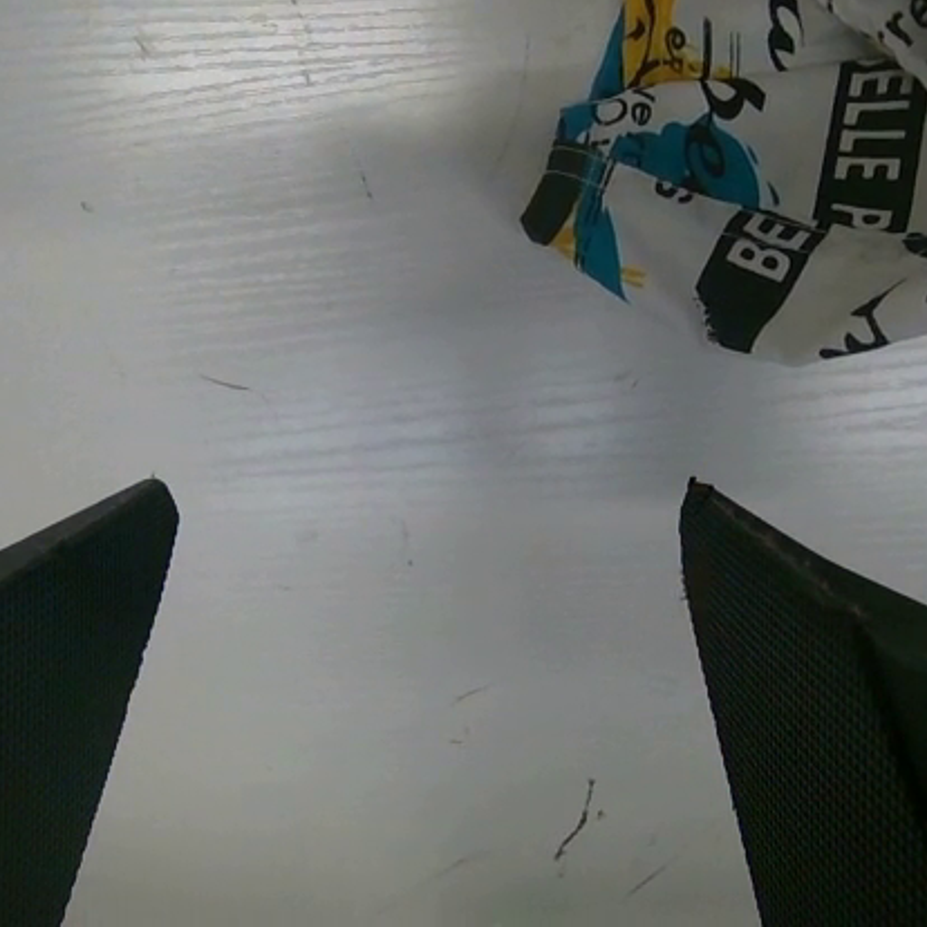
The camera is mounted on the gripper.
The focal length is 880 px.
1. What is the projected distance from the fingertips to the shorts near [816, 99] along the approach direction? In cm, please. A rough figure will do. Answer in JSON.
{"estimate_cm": 10}
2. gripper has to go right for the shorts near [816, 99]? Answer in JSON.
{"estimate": true}
